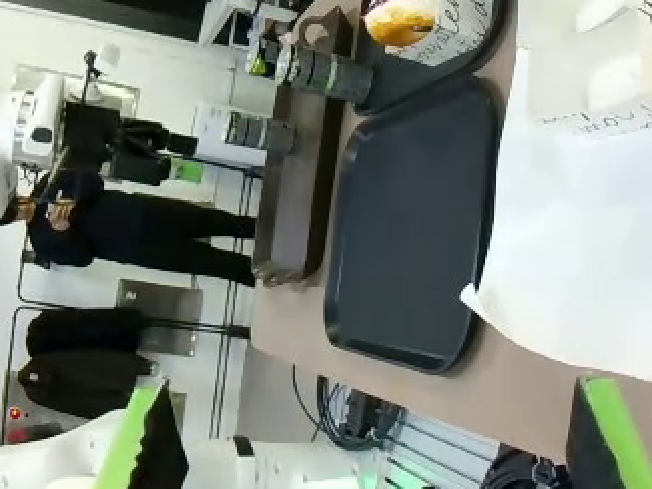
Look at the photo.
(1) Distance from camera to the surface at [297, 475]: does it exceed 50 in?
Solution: No.
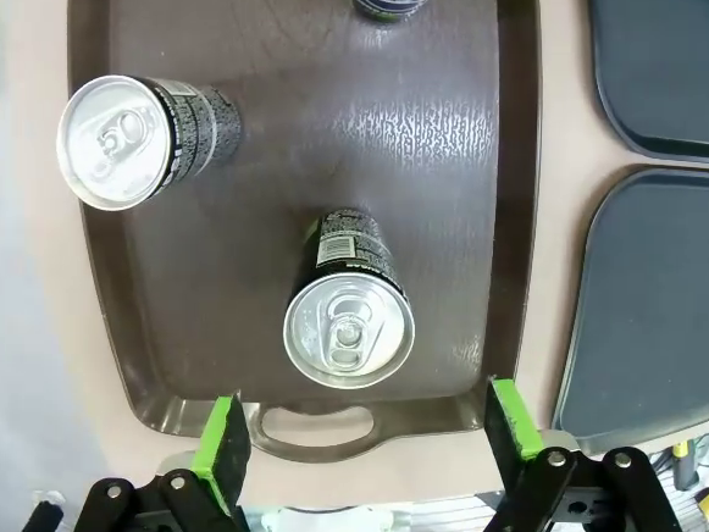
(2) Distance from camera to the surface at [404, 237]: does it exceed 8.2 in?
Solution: Yes.
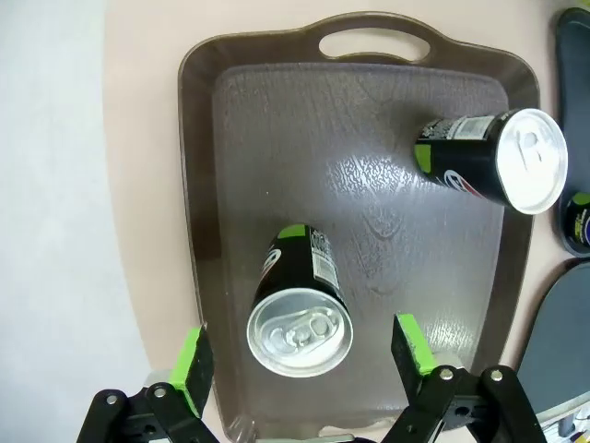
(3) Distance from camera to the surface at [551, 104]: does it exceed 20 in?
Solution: No.
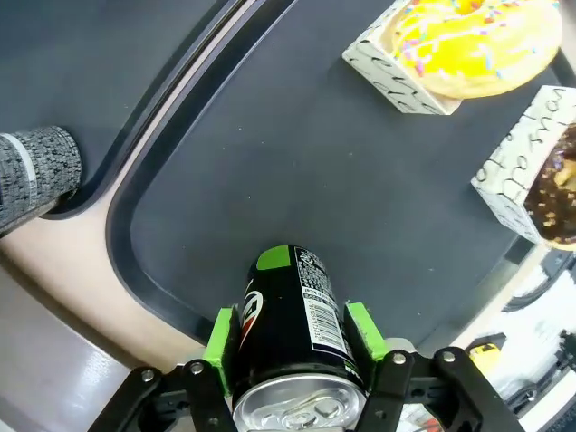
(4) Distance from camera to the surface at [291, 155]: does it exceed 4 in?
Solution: Yes.
